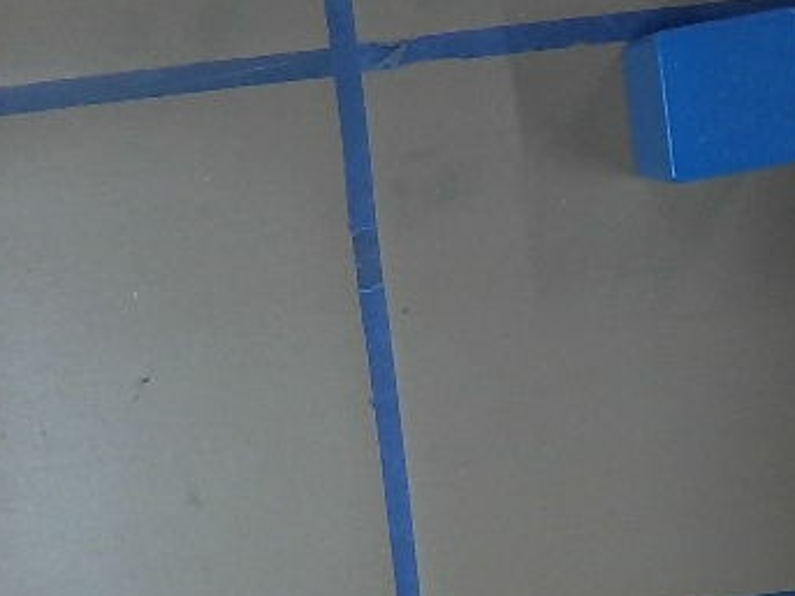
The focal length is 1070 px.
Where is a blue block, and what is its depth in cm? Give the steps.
Pixel: (719, 89)
Opposite edges: (707, 24), (733, 173)
Span in pixels = sqrt((733 - 707)^2 + (173 - 24)^2) = 151 px
Actual span ≈ 4.9 cm
Distance from the camera = focal length * actual span / span in pixels = 1070 * 4.9 / 151 = 34.7 cm
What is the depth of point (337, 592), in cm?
45.6
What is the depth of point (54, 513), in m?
0.44
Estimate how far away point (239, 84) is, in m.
0.40
